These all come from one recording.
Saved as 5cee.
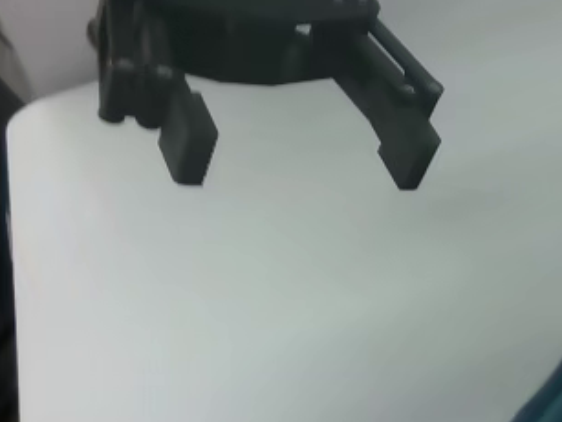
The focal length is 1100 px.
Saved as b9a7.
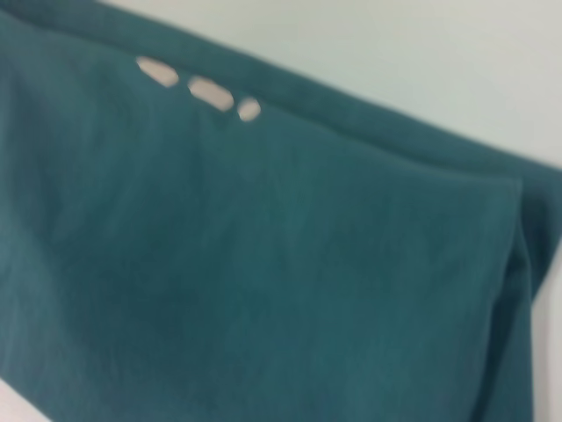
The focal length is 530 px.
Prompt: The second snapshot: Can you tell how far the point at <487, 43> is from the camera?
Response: Approx. 29.9 centimetres.

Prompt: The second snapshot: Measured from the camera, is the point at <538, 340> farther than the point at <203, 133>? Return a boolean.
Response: False

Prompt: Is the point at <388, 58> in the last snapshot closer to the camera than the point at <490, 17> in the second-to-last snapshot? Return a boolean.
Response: True

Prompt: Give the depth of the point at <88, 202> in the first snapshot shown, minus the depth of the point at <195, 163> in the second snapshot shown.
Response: 38.5 centimetres.

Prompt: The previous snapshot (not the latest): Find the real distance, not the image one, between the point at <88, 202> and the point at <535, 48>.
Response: Approx. 29.0 centimetres.

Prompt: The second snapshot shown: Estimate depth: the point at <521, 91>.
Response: Approx. 28.6 centimetres.

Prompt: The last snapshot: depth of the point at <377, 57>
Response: Approx. 31.5 centimetres.

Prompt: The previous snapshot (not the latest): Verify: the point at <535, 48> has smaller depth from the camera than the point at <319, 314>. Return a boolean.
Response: False

